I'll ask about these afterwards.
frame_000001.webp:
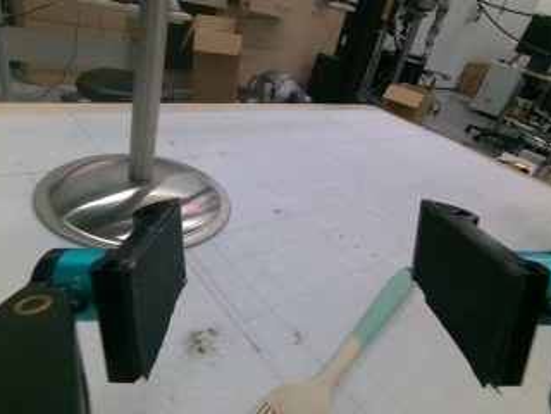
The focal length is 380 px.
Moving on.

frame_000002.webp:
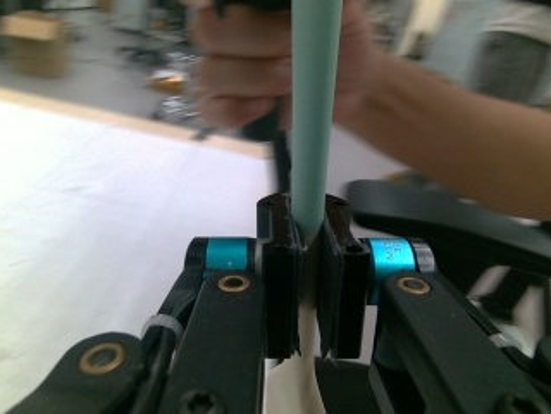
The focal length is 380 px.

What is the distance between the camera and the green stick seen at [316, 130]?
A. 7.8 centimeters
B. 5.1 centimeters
A.

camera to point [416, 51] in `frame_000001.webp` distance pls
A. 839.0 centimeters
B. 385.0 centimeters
B.

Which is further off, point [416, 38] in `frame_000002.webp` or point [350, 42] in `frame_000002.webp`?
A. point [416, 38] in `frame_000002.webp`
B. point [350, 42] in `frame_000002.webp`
A.

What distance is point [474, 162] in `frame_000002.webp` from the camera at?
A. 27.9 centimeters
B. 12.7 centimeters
A.

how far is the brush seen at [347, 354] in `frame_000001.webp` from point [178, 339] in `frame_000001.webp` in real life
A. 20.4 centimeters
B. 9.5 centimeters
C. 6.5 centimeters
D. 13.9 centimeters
B.

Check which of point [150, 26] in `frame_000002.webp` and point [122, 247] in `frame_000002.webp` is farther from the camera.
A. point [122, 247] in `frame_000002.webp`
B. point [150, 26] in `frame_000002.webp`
B.

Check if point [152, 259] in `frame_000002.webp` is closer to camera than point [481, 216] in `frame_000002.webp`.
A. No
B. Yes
B.

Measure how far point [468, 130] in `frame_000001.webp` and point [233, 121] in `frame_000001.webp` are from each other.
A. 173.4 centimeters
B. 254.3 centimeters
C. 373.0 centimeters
C.

